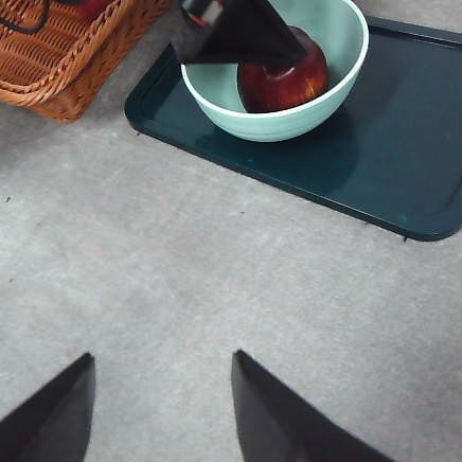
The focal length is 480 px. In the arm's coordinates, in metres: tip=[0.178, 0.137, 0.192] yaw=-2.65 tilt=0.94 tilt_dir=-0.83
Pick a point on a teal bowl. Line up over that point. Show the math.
Teal bowl: at (335, 23)
Spot straight below the gripper: (258, 458)
Error right in the image ≈ 0.085 m
Error up in the image ≈ 0.264 m
Image right, in the arm's axes = (cos(yaw), sin(yaw)) = (cos(-2.65), sin(-2.65)) = (-0.882, -0.472)
Image up, in the arm's axes = (-sin(yaw), cos(yaw)) = (0.472, -0.882)
Move = error right × image right + error up × image up = 0.085 × (-0.882, -0.472) + 0.264 × (0.472, -0.882) = (0.050, -0.273) m
Goal = tip + move = (0.178, 0.137) + (0.050, -0.273) = (0.228, -0.136) m
Length of the move = √(0.050² + (-0.273)²) = 0.278 m
Lined up already (within 0.02 m)? 0.278 ≥ 0.02, so no
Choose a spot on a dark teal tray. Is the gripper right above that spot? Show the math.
Dark teal tray: at (401, 159)
Spot straight below the gripper: (258, 458)
Error right in the image ≈ 0.111 m
Error up in the image ≈ 0.179 m
Image right, in the arm's axes = (cos(yaw), sin(yaw)) = (cos(-2.65), sin(-2.65)) = (-0.882, -0.472)
Image up, in the arm's axes = (-sin(yaw), cos(yaw)) = (0.472, -0.882)
Move = error right × image right + error up × image up = 0.111 × (-0.882, -0.472) + 0.179 × (0.472, -0.882) = (-0.013, -0.210) m
Goal = tip + move = (0.178, 0.137) + (-0.013, -0.210) = (0.165, -0.073) m
Length of the move = √((-0.013)² + (-0.210)²) = 0.210 m
Lined up (within 0.02 m)? 0.210 ≥ 0.02, so no
